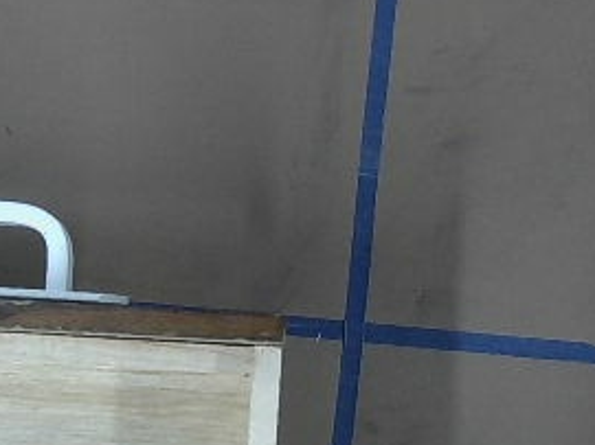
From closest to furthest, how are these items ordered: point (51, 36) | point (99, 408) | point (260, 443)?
point (260, 443), point (99, 408), point (51, 36)

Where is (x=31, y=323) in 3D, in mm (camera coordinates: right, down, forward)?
(-84, 32, 321)

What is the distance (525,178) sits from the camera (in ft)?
1.637

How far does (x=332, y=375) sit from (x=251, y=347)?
16.0cm

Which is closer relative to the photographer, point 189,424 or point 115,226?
point 189,424

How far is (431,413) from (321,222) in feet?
0.354

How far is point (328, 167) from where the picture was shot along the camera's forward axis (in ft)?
1.625

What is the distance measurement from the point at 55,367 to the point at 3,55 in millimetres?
180

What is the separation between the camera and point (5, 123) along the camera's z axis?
1.609 feet

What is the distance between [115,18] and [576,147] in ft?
0.753

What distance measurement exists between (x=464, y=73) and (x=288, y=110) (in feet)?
0.282

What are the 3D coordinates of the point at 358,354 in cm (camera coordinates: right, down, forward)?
(3.0, 6.4, 49.5)

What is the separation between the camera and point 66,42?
1.613 feet

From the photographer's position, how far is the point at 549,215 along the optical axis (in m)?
0.499

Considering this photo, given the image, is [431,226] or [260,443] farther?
[431,226]

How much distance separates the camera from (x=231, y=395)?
38.2 cm

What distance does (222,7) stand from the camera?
0.494m

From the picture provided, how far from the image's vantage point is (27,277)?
490 mm

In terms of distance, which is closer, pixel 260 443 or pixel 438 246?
pixel 260 443

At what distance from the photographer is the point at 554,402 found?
0.498 meters

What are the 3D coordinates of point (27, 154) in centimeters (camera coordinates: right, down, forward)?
(-12.9, -3.2, 49.1)

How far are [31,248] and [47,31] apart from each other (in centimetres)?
10.4

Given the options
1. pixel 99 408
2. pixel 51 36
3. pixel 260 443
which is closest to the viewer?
pixel 260 443
